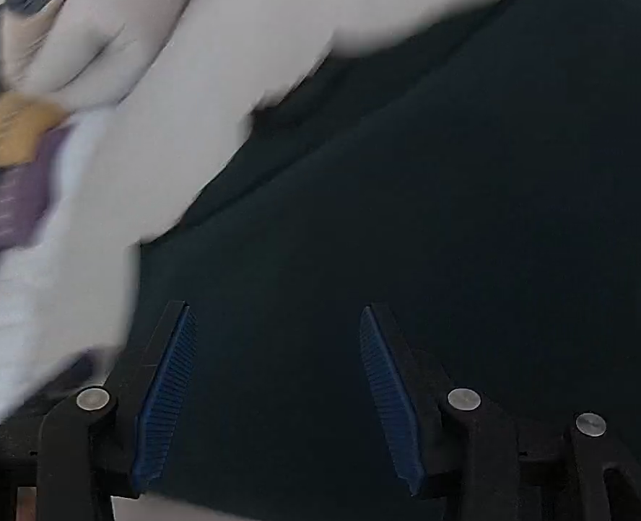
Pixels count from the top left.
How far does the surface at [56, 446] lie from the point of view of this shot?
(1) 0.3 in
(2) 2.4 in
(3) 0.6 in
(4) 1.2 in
(2) 2.4 in
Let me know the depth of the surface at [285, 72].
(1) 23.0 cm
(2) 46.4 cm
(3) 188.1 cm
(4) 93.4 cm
(2) 46.4 cm
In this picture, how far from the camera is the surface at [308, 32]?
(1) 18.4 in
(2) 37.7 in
(1) 18.4 in
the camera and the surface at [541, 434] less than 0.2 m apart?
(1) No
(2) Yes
(2) Yes
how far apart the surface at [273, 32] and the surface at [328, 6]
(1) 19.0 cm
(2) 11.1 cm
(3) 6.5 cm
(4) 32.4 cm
(2) 11.1 cm
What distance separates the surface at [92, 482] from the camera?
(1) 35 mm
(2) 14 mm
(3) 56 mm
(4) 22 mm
(3) 56 mm
